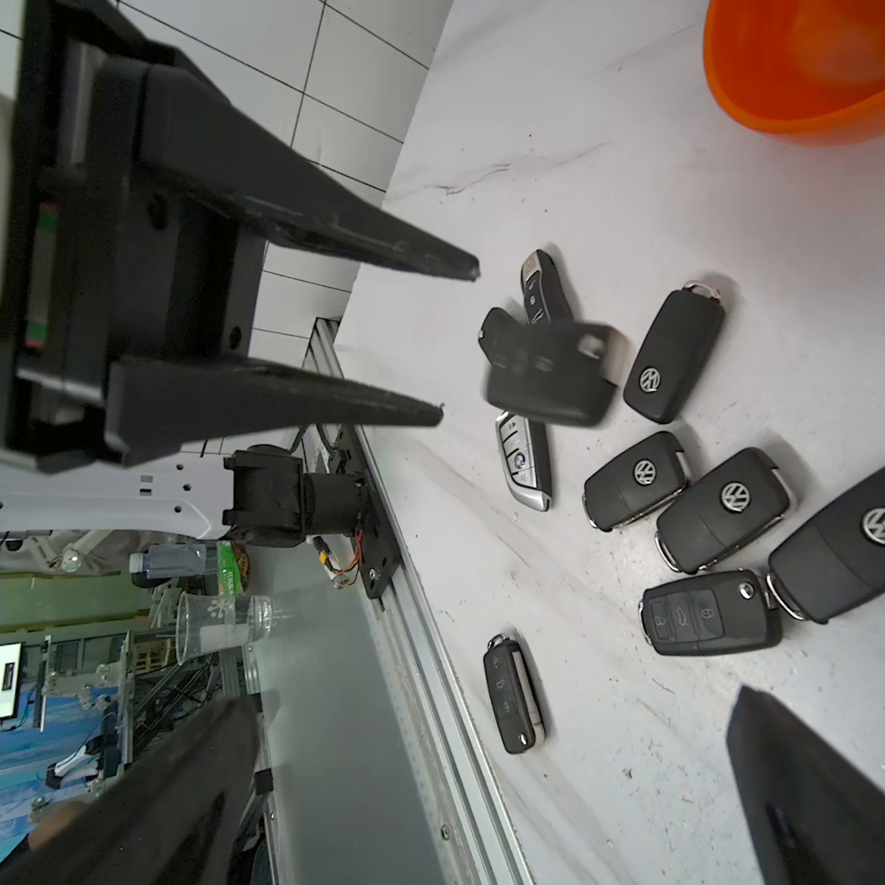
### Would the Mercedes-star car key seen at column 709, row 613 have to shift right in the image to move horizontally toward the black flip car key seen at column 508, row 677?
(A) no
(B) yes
(A) no

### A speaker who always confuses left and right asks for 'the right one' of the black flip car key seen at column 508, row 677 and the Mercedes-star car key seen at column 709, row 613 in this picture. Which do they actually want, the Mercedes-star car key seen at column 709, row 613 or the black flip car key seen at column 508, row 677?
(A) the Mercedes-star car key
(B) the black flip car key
(B) the black flip car key

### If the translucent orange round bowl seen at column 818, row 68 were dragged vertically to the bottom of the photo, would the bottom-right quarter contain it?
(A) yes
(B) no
(A) yes

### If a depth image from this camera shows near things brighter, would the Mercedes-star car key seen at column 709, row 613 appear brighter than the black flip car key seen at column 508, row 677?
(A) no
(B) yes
(B) yes

